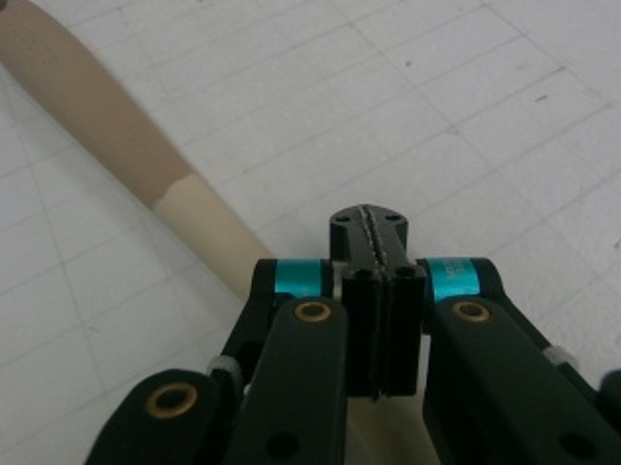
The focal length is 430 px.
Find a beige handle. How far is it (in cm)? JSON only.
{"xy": [46, 57], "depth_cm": 14.4}
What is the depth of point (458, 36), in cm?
14.9
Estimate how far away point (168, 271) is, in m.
0.11
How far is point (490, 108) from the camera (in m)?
0.13
